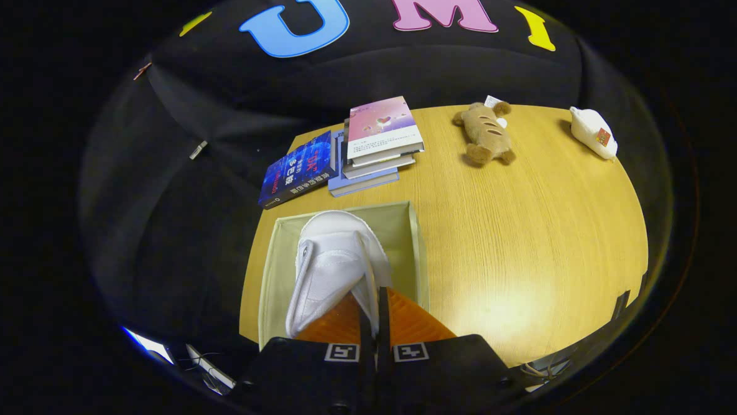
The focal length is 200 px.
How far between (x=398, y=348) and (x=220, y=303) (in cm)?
88.4

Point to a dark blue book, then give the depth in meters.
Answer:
(298, 169), 0.489 meters

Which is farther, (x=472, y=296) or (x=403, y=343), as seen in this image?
(x=472, y=296)

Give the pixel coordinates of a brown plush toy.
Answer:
(486, 133)

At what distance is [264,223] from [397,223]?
42.9cm

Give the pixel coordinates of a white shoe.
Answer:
[331, 267]

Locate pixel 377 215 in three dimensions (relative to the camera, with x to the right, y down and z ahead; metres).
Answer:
(0.010, 0.011, 0.236)

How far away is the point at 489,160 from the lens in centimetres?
36.3

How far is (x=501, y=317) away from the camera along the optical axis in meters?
0.24

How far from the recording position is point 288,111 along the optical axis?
0.64m

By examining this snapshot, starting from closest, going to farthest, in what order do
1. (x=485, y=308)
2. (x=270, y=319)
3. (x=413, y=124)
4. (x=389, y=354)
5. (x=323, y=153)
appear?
(x=389, y=354) → (x=270, y=319) → (x=485, y=308) → (x=413, y=124) → (x=323, y=153)

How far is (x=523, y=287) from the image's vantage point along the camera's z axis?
0.813 ft

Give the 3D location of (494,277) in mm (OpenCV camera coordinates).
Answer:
(214, 138, 280)

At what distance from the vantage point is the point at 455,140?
45.7 centimetres

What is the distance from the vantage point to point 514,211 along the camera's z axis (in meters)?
0.32

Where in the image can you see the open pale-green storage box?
[416, 245]

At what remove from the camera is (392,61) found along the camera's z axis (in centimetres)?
45.2

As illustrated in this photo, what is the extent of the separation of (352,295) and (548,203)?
16.58 inches

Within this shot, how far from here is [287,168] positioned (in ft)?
1.71

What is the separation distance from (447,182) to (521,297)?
0.30m

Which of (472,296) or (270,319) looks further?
(472,296)
